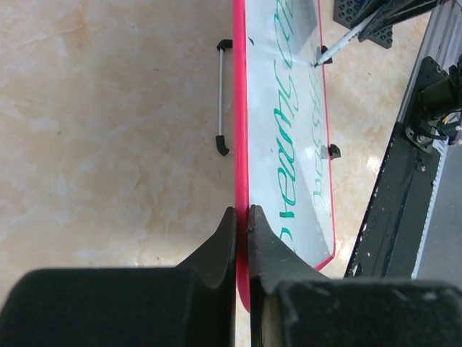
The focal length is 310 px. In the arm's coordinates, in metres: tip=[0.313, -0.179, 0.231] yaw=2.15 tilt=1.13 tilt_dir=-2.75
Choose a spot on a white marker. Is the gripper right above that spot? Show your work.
White marker: pixel (357, 29)
Where the gripper would land: (168, 231)
Error right in the image ≈ 0.168 m
Error up in the image ≈ 0.217 m
Image right, in the arm's axes = (cos(yaw), sin(yaw)) = (cos(2.15), sin(2.15)) = (-0.547, 0.837)
Image up, in the arm's axes = (-sin(yaw), cos(yaw)) = (-0.837, -0.547)
Move = error right * image right + error up * image up = 0.168 * (-0.547, 0.837) + 0.217 * (-0.837, -0.547) = (-0.274, 0.022) m
Goal = tip + move = (0.313, -0.179) + (-0.274, 0.022) = (0.039, -0.157) m
Length of the move = sqrt((-0.274)^2 + 0.022^2) = 0.275 m
Lined up (within 0.02 m)? 0.275 >= 0.02, so no
